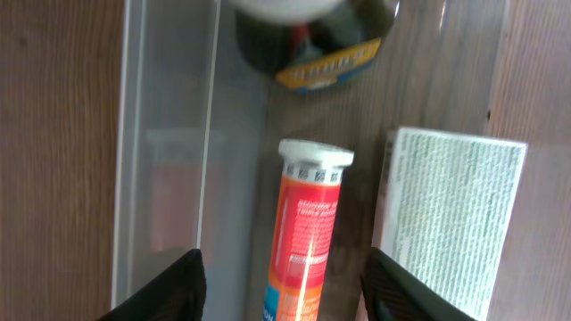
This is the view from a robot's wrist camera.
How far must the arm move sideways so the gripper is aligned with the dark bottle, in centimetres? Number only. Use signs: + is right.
0.9
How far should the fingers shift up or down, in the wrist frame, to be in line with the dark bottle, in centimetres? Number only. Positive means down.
-6.3
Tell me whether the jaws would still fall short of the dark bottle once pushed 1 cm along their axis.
Yes
